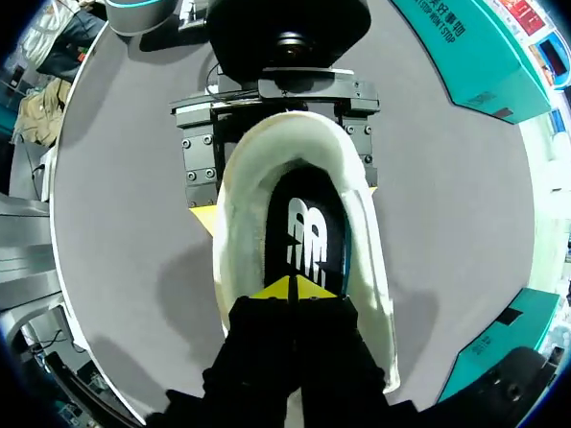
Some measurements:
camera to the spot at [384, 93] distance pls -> 17.6 cm
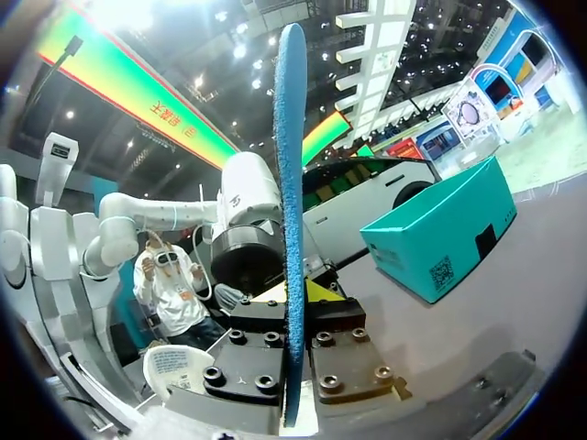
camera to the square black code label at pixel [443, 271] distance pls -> 23.0 cm
